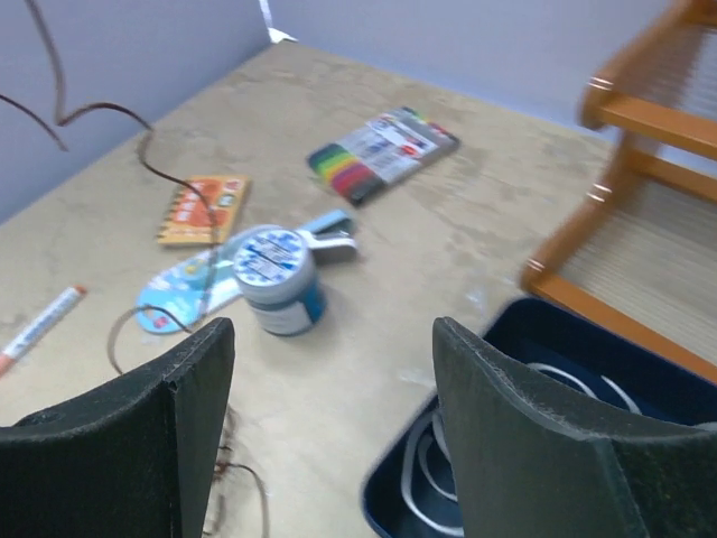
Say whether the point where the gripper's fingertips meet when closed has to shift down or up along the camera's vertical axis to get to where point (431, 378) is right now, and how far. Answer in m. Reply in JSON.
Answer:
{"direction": "down", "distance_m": 0.066}

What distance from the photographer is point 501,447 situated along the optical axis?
8.8 centimetres

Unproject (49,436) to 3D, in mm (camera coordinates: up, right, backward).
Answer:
(-19, -36, -54)

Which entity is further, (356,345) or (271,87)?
(271,87)

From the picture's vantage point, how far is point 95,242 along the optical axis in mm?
540

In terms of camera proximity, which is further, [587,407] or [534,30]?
[534,30]

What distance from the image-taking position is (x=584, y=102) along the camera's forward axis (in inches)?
11.76

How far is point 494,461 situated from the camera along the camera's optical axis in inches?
3.62

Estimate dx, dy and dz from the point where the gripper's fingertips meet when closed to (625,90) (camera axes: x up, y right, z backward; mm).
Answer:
(127, 171, -155)

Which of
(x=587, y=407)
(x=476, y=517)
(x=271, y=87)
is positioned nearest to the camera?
(x=587, y=407)

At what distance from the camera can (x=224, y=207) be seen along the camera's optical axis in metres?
0.53

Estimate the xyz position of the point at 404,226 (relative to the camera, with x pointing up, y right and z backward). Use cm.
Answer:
(4.1, 4.5, -47.8)

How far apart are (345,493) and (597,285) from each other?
25.6cm

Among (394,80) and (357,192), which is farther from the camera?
(394,80)

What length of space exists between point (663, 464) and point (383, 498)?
10.88 inches

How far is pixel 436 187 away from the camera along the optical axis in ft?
1.66

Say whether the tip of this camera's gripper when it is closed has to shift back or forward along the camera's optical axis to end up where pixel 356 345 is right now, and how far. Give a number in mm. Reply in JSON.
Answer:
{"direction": "forward", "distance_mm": 253}

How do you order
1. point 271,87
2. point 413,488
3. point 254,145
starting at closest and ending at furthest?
point 413,488
point 254,145
point 271,87

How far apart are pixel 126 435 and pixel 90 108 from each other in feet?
2.39

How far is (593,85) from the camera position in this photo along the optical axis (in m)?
0.29

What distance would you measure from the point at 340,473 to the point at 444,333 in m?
0.24

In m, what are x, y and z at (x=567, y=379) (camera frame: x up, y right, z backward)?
(-0.079, 0.150, -0.353)

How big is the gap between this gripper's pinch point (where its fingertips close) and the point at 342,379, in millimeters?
247

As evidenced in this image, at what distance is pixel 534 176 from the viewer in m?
0.49

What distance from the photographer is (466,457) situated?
11.1 cm

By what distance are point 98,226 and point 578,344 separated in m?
0.52

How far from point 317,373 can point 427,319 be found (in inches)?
3.97
